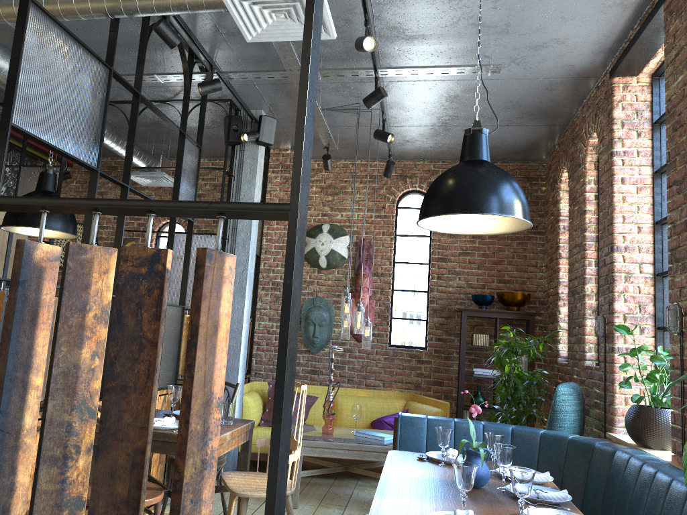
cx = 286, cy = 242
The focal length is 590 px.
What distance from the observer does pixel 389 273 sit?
651 cm

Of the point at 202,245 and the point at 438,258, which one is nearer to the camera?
the point at 202,245

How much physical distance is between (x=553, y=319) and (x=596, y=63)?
2486 millimetres

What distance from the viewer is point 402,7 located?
144 inches

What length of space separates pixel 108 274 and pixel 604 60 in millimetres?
4353

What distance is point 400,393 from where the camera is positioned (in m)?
6.24

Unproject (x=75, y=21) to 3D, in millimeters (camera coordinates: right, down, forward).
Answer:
(-1485, -1547, 4133)

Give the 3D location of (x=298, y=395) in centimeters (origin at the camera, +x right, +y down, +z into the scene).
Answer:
(11, 151, 581)

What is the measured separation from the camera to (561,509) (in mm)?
2413

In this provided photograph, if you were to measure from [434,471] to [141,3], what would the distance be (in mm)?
2856

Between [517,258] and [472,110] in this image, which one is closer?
[472,110]

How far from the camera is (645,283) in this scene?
383 centimetres

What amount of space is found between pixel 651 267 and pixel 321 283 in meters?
3.47

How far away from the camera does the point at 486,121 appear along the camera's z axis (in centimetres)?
538

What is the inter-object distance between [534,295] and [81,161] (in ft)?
15.9

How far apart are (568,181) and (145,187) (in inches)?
187

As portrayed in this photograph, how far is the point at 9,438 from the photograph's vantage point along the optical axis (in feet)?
2.26

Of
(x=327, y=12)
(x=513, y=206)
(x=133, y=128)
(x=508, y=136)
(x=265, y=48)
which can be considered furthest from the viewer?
(x=508, y=136)

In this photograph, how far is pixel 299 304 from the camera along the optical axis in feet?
2.19

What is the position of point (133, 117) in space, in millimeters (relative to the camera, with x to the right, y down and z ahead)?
(-949, -773, 3646)

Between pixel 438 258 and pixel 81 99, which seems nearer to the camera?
pixel 81 99

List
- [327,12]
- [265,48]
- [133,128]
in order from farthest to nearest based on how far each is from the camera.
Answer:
[265,48], [133,128], [327,12]

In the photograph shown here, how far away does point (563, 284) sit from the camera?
547 centimetres
